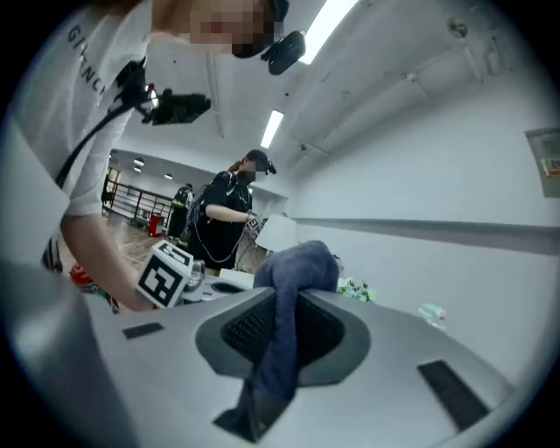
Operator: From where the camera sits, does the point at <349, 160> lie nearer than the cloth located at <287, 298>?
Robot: No
